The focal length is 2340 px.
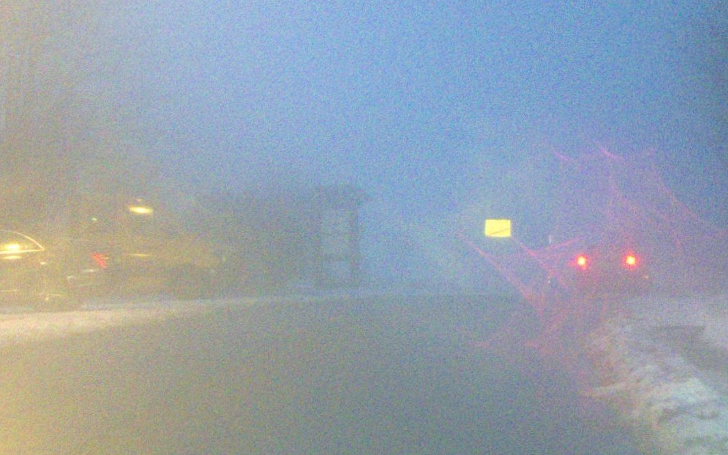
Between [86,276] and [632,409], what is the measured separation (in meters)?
21.5

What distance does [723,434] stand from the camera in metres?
14.3

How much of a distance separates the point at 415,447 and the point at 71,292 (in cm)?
2417

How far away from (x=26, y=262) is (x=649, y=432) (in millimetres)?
23703

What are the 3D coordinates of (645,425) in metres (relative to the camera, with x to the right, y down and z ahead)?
(2.01, 1.40, 16.78)

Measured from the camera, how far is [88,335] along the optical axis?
29192mm

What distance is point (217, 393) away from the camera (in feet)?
64.0

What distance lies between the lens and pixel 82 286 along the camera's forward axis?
127 feet

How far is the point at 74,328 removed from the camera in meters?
29.8

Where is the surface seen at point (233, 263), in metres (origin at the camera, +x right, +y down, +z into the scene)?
(-2.71, 0.75, 48.54)

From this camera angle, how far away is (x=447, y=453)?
580 inches

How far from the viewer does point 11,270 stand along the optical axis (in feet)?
127

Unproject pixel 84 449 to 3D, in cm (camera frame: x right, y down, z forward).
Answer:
(-177, 139, 1475)

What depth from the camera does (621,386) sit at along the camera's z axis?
19.4 m

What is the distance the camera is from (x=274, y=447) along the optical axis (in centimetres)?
1475
